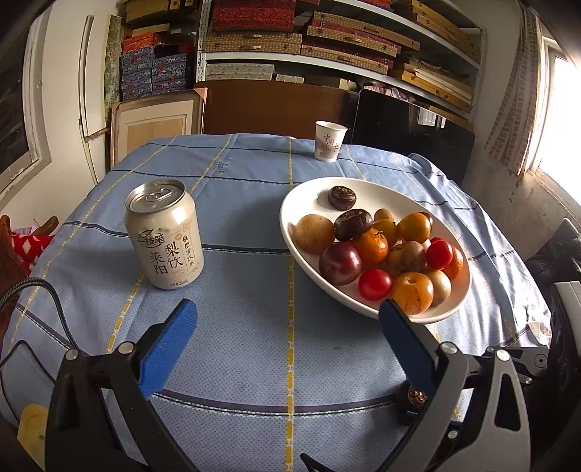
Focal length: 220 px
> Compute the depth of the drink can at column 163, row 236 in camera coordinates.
15.1 cm.
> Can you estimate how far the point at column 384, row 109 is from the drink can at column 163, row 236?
132.7 cm.
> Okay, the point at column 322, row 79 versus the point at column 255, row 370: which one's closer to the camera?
The point at column 255, row 370.
